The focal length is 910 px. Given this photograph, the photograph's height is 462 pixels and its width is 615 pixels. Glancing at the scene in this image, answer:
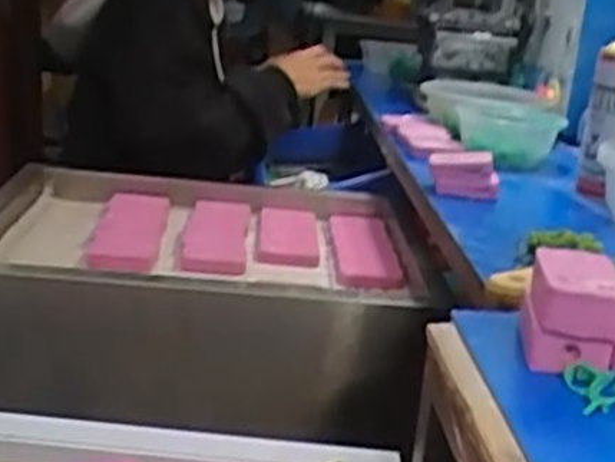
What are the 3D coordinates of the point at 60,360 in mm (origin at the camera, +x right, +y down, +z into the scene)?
(-251, 132, 940)

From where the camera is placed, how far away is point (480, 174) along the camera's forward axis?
89.2 centimetres

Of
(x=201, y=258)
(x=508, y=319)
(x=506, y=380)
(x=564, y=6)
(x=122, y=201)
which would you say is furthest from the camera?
(x=564, y=6)

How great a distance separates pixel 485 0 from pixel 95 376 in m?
0.762

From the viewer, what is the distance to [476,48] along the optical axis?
4.390 ft

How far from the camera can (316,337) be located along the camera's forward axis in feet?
2.929

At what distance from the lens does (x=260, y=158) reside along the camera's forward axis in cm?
134.0

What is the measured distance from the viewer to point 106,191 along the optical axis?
1190 millimetres

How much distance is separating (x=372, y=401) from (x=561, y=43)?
2.094 ft

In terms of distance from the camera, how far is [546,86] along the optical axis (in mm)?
1292

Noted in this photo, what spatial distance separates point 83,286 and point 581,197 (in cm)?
51.1

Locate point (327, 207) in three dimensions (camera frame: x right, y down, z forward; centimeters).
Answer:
(2.6, -3.1, 117.9)

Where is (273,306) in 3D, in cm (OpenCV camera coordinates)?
(-3.2, 7.1, 86.2)

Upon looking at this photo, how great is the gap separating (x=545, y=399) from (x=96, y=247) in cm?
61.0

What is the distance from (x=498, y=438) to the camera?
441 millimetres

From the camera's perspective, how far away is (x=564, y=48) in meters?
1.279

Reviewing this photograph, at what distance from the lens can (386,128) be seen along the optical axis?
1.196m

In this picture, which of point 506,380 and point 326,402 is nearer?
point 506,380

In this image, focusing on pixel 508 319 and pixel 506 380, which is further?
pixel 508 319

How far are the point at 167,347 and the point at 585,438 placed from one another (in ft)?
1.732

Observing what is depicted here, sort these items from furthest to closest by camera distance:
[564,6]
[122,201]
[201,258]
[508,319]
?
[564,6] → [122,201] → [201,258] → [508,319]

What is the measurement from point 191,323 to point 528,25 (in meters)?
0.740

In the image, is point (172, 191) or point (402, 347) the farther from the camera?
point (172, 191)
